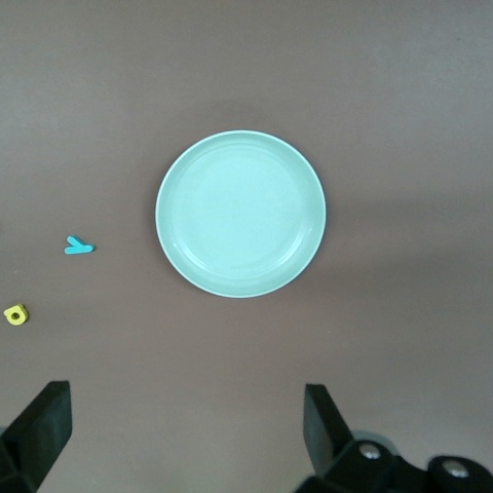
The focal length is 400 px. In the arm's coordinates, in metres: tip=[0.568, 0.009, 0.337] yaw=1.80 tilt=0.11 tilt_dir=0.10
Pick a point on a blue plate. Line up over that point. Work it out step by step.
Blue plate: pixel (240, 210)
Going straight down, the gripper lands at: (209, 234)
Gap right in the picture ~ 0.039 m
Gap up in the picture ~ 0.031 m
Picture right, in the arm's axes = (cos(yaw), sin(yaw)) = (cos(1.80), sin(1.80)) = (-0.227, 0.974)
Picture up, in the arm's axes = (-sin(yaw), cos(yaw)) = (-0.974, -0.227)
Move = gap right * picture right + gap up * picture up = 0.039 * (-0.227, 0.974) + 0.031 * (-0.974, -0.227) = (-0.039, 0.031) m
Target = tip + move = (0.568, 0.009) + (-0.039, 0.031) = (0.529, 0.040) m
Distance to move = sqrt((-0.039)**2 + 0.031**2) = 0.050 m
Lined up already (within 0.02 m)? 0.050 >= 0.02, so no
